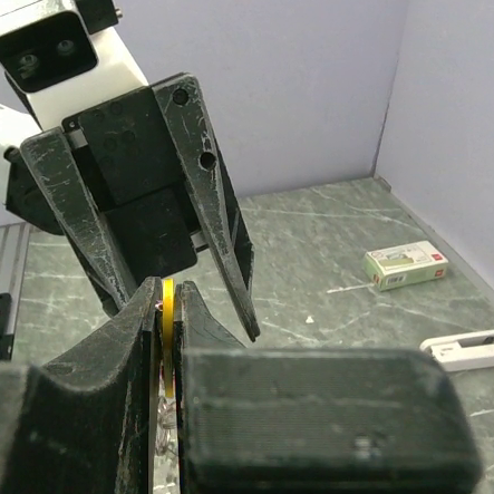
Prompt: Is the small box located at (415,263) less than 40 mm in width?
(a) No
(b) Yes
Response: (a)

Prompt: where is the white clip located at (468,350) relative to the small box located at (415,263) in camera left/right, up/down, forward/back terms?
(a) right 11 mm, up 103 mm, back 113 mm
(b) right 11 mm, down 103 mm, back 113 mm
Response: (b)

